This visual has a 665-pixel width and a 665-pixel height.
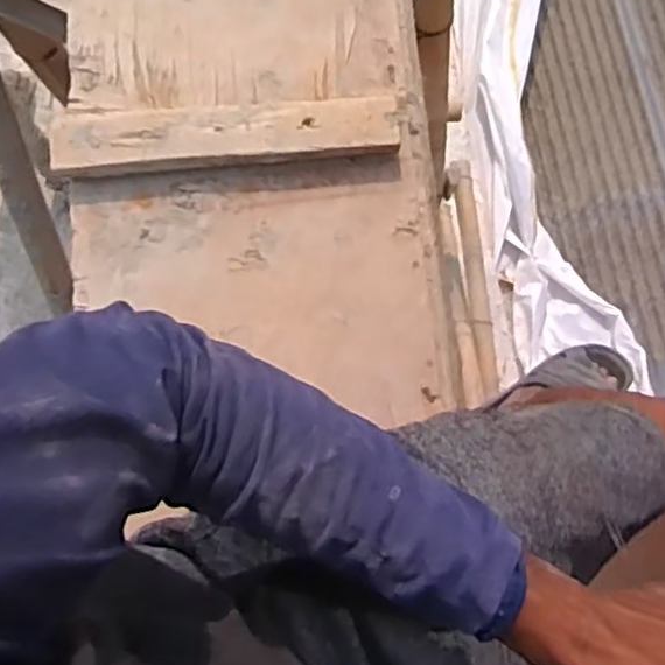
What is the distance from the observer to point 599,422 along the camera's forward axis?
0.655 m

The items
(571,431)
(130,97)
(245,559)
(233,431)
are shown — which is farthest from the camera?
(130,97)

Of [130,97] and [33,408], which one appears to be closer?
[33,408]

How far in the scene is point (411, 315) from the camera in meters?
0.667

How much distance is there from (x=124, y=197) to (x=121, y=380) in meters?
0.399

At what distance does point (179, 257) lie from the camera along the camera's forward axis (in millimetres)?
687

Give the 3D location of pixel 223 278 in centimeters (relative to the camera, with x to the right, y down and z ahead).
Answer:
(-9.3, -4.9, 68.3)

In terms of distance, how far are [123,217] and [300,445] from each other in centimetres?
40.5

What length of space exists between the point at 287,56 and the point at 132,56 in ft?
0.464

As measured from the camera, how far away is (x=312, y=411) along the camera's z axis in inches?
14.43

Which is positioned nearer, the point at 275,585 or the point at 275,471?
the point at 275,471

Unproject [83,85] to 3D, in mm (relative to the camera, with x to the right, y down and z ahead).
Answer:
(-227, -227, 709)

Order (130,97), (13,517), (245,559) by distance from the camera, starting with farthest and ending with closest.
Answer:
(130,97) > (245,559) > (13,517)

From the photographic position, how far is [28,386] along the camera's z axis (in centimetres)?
29.2

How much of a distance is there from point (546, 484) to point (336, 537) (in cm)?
27.9

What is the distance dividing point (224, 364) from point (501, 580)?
0.509 feet

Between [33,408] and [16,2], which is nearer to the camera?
[33,408]

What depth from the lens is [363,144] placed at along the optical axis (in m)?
0.653

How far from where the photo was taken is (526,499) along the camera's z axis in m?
0.580

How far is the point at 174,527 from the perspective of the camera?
0.532m

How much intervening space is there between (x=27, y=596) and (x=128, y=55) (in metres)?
0.576

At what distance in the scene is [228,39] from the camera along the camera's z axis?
0.701 meters

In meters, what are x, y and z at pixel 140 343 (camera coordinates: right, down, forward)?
(-0.082, 0.003, 0.347)
